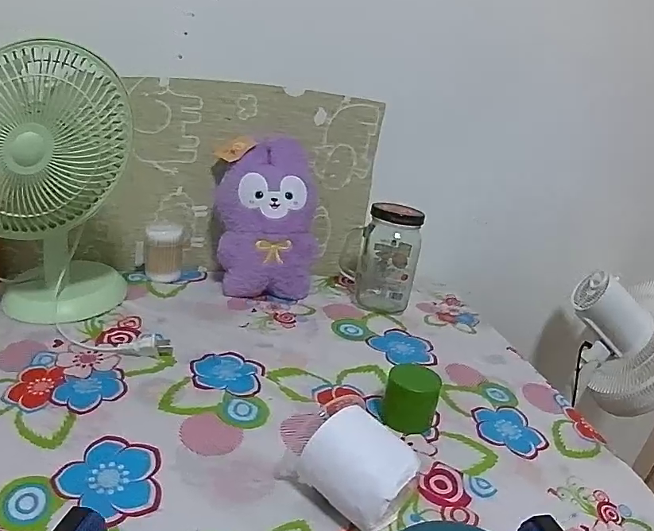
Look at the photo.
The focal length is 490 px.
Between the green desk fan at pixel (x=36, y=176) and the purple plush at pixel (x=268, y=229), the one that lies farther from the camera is the purple plush.
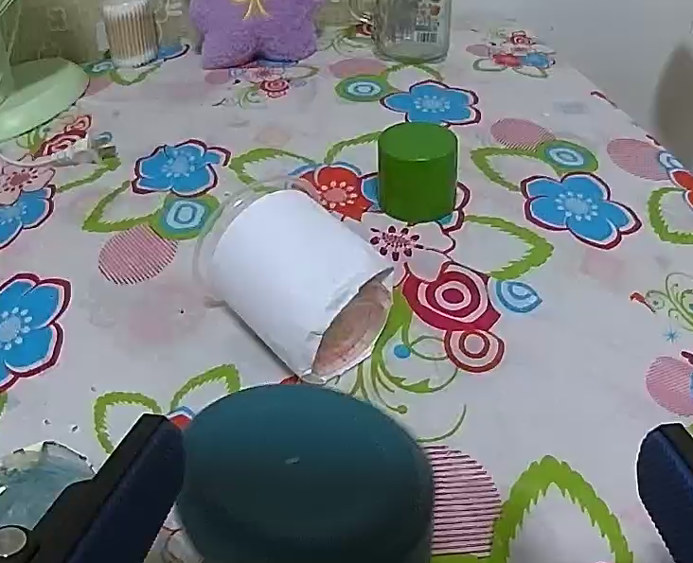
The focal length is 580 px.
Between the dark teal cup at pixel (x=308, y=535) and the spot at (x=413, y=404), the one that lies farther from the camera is the spot at (x=413, y=404).
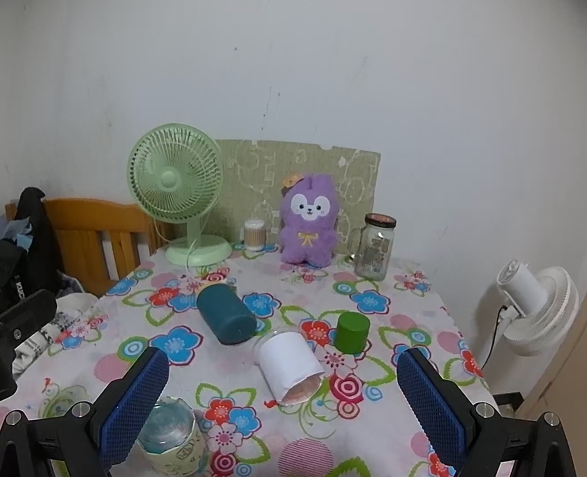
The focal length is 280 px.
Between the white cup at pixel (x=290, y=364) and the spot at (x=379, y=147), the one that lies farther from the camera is the spot at (x=379, y=147).
